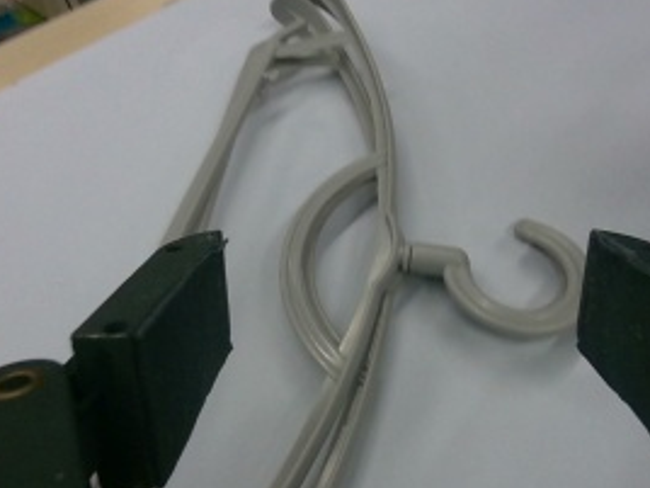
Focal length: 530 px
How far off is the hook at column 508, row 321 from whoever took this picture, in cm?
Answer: roughly 22 cm
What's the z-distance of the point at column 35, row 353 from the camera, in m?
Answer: roughly 0.25 m
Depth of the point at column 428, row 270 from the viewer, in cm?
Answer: roughly 24 cm
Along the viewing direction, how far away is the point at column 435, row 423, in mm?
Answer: roughly 212 mm
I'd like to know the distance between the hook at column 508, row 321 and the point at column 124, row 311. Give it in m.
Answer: roughly 0.18 m
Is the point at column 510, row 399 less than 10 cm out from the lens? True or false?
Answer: false
